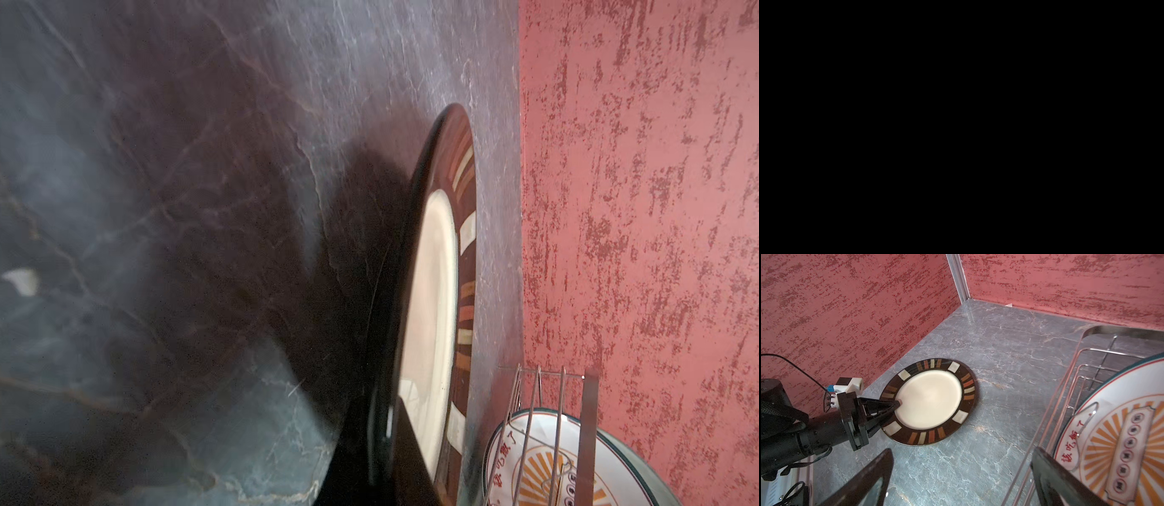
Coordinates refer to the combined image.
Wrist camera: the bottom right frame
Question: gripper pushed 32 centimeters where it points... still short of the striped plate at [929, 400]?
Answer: no

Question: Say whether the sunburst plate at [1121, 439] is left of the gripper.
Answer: no

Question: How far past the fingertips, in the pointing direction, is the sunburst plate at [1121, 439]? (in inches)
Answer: 1.4 inches forward.

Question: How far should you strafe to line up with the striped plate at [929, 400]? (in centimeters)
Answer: 7.0 centimeters left, roughly.

